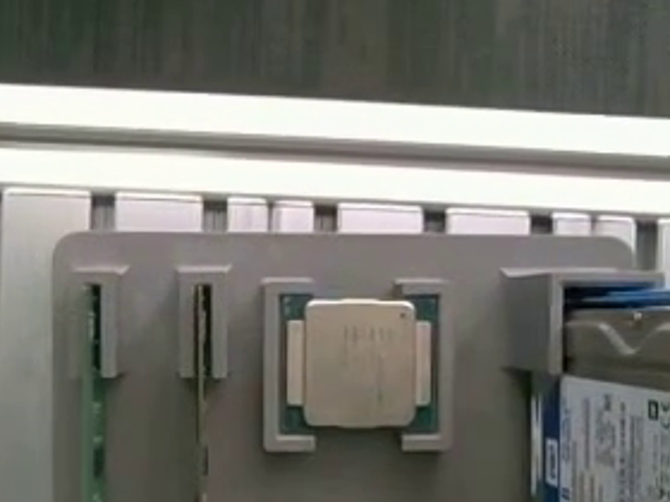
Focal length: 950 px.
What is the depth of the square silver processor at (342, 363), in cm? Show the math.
Actual size ≈ 4.8 cm
Edges: (288, 363), (429, 363)
Size in the image = 429 - 288 = 141 px
Distance = focal length · actual size / size in the image = 950 · 4.8 / 141 = 32.3 cm
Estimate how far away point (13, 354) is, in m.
0.332
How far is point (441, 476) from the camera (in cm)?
33.5
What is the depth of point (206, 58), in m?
1.185
